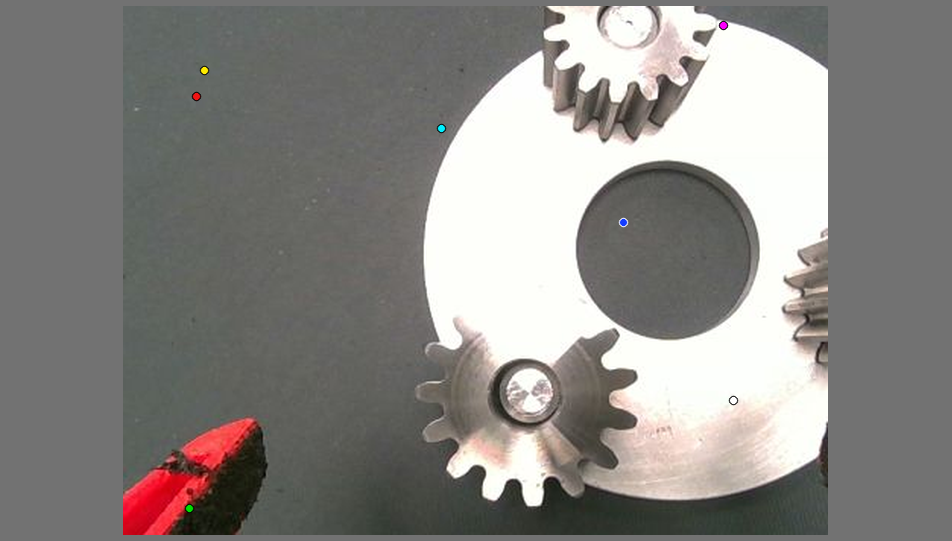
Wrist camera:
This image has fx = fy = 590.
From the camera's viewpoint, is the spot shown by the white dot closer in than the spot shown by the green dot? no
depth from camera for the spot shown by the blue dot 17.3 cm
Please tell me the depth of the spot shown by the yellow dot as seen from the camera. 18.7 cm
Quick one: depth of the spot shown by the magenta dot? 17.0 cm
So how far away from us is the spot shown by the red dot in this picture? 18.5 cm
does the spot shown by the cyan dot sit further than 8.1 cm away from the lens yes
